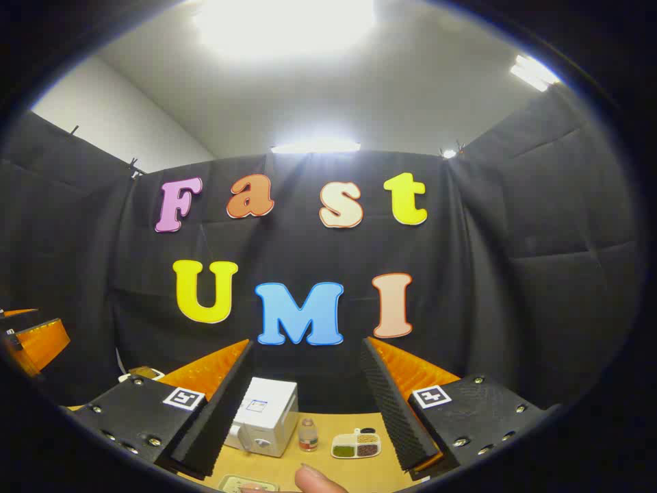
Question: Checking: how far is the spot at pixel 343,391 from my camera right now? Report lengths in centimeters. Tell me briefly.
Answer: Its depth is about 69.8cm.

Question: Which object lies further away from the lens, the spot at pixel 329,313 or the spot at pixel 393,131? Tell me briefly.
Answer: The spot at pixel 393,131 is farther.

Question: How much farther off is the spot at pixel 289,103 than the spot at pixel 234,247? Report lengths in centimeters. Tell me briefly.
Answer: The spot at pixel 289,103 is farther by 82.3cm.

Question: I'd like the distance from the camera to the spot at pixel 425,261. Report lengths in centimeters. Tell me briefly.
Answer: Around 85.1cm.

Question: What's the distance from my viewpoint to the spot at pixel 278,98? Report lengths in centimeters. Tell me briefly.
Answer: About 159.0cm from the camera.

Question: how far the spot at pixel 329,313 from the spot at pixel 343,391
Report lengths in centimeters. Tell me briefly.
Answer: approx 38.4cm

